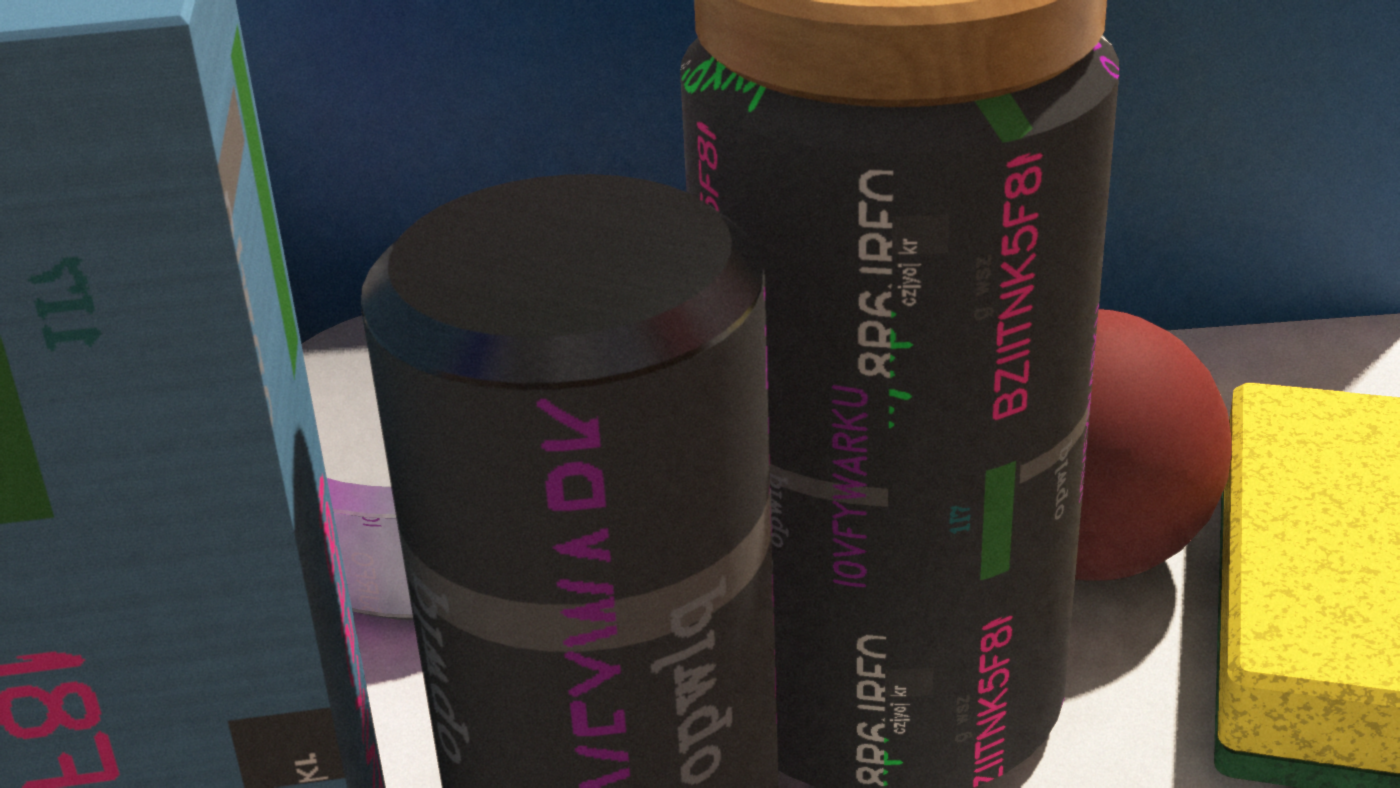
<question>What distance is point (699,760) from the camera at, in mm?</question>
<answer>About 253 mm</answer>
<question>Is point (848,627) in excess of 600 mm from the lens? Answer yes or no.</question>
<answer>No</answer>
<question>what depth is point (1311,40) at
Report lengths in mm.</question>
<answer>About 427 mm</answer>
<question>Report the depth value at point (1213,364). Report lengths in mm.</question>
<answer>About 453 mm</answer>
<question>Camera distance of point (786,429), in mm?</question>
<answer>About 287 mm</answer>
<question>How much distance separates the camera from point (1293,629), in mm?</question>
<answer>About 328 mm</answer>
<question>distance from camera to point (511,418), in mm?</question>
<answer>About 217 mm</answer>
